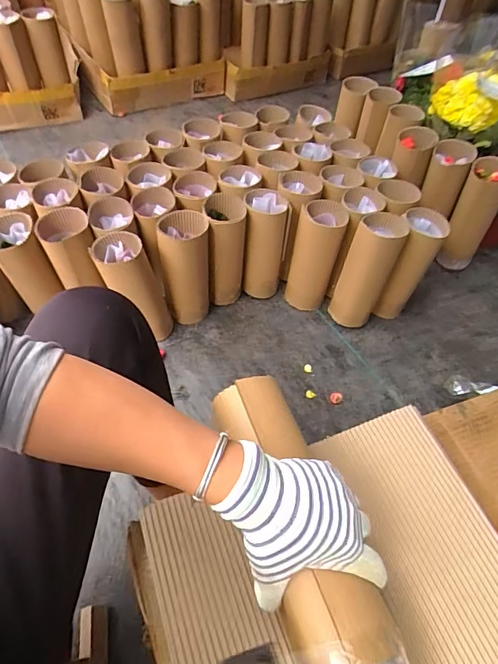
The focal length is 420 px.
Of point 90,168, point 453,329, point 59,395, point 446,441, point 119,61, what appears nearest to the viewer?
point 59,395

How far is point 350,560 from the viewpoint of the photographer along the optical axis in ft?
1.065

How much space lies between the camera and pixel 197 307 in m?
0.927

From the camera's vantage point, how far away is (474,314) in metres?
1.007

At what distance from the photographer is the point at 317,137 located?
1004mm

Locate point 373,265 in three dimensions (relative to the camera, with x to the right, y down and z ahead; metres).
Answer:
(0.252, -0.135, 0.847)

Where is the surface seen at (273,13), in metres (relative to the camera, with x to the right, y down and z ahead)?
(0.085, -1.113, 1.460)

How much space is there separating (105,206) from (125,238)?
0.115m

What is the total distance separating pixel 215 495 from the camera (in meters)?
0.302

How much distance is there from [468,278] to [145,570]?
0.999 m

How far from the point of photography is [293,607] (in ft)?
1.041

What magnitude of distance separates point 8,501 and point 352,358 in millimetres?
700

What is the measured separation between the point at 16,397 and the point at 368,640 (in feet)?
1.003

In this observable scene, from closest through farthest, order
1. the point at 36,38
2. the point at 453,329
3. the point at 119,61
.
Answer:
the point at 453,329 → the point at 36,38 → the point at 119,61

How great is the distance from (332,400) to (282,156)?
0.554 m

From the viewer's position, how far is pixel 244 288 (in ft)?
3.316

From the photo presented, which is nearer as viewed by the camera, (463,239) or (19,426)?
(19,426)

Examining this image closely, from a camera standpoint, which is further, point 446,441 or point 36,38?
point 36,38

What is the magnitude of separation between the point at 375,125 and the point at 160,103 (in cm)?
88.0

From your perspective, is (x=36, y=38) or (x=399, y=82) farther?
(x=36, y=38)

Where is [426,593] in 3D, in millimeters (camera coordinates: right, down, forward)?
(173, 254, 405)

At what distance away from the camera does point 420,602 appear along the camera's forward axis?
1.316 ft

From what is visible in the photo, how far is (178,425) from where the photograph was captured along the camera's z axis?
1.016 ft
